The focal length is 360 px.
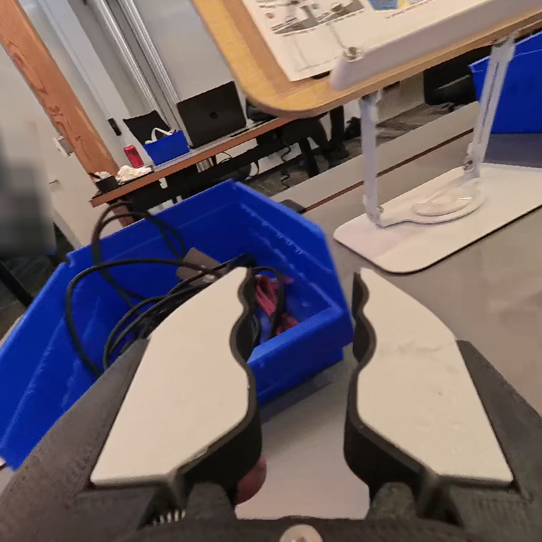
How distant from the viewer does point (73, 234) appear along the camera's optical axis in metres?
3.969

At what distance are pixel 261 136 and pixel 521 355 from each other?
1809mm

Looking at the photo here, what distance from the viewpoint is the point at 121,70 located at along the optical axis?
4.049m

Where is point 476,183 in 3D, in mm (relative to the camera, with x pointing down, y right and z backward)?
(-103, 248, -412)

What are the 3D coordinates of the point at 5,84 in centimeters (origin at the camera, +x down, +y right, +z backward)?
(-156.7, -222.7, -345.7)

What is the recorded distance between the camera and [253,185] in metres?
4.710

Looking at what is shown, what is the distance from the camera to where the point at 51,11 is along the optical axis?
3.357 meters

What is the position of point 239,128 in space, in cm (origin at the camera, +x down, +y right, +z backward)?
(-74.8, -14.6, -200.6)

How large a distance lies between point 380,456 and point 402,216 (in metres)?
0.378

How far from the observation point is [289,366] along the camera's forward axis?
22.4 centimetres

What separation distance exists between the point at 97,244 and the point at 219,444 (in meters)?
0.378

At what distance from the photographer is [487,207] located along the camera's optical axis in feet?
1.167

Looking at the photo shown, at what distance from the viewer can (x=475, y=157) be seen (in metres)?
0.409

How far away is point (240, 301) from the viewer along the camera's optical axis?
0.352ft

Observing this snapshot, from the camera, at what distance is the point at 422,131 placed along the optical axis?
71.4cm
